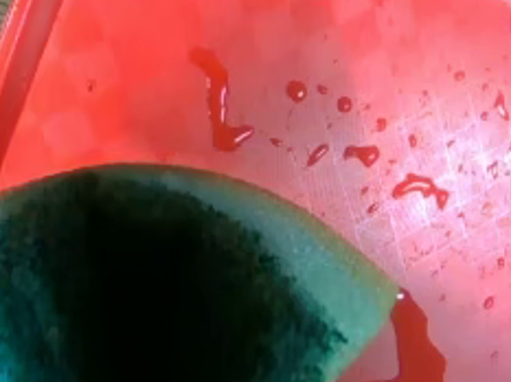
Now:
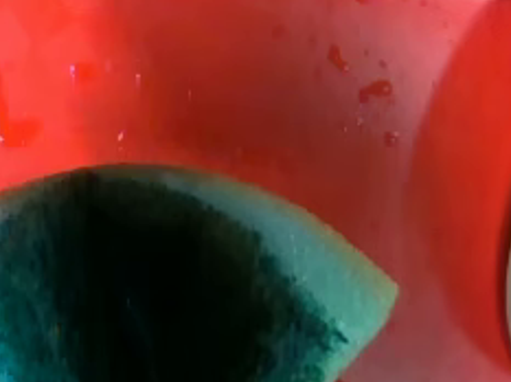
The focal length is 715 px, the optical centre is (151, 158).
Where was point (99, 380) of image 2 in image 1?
on the gripper
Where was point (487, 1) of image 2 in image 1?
out of view
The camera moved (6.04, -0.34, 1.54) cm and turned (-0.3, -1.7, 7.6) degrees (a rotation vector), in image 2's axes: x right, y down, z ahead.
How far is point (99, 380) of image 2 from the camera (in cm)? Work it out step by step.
Same point in image 1: it moves with the camera, so can't triangulate
Depth by eye ~ 6.0 cm
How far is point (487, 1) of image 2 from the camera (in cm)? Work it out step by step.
Same point in image 1: out of view, so can't triangulate
Depth by eye ~ 21.7 cm
